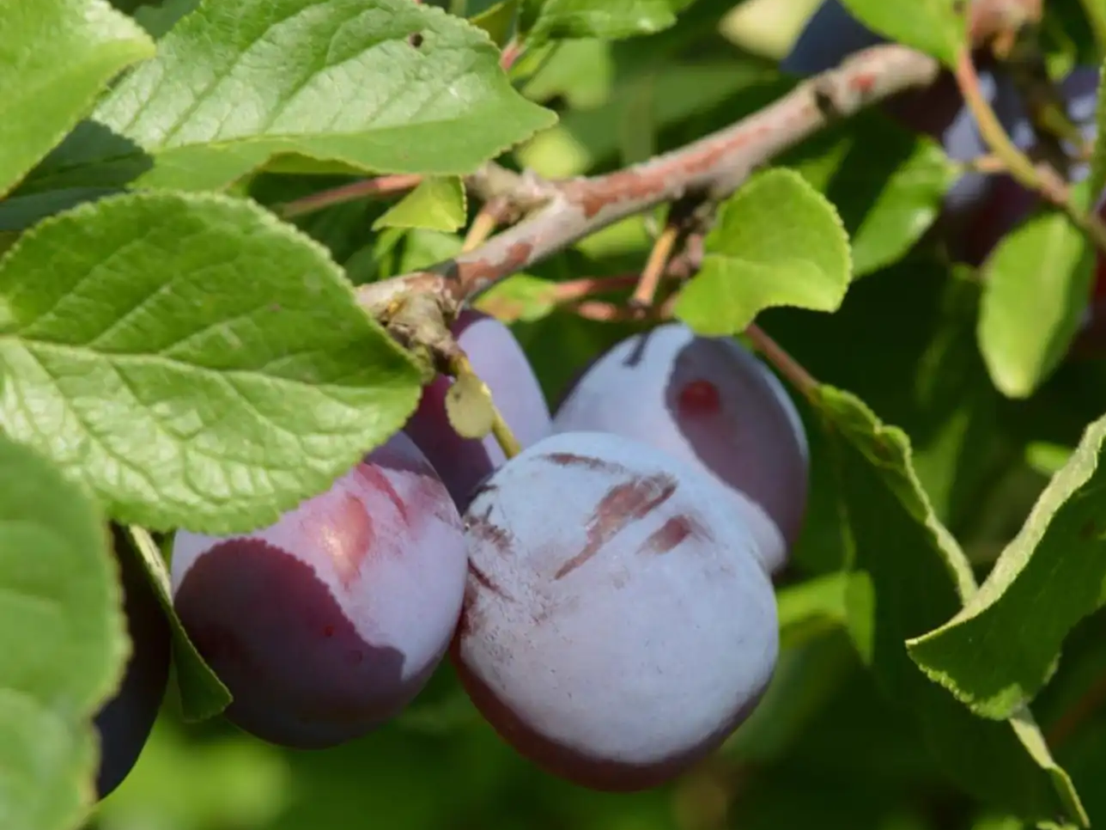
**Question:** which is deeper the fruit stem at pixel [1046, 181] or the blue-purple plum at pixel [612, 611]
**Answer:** It would be the fruit stem.

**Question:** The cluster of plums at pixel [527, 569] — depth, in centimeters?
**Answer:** About 34.4 cm from the camera.

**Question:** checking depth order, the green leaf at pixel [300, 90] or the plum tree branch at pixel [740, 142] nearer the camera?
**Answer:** It looks like the green leaf is nearer.

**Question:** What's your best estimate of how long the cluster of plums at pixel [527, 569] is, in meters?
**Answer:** Roughly 0.084 m.

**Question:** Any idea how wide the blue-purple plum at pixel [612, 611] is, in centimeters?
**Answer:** Looks like 4.1 cm.

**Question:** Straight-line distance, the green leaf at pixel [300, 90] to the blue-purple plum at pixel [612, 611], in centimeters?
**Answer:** About 6.9 cm, straight-line.

